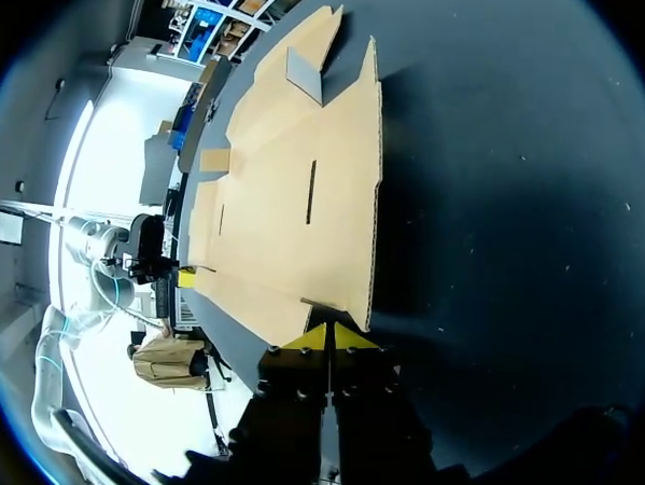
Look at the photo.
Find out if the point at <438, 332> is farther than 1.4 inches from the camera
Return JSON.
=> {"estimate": true}
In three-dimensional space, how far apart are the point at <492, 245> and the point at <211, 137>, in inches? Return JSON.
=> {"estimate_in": 24.5}
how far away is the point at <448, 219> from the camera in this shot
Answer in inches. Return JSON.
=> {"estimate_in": 3.1}
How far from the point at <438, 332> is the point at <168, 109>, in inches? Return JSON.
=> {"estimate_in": 152.3}
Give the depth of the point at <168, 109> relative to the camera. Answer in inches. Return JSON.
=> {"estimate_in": 93.2}
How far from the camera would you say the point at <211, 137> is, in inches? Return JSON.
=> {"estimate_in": 19.6}
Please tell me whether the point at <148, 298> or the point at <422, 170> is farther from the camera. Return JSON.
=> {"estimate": "point at <148, 298>"}
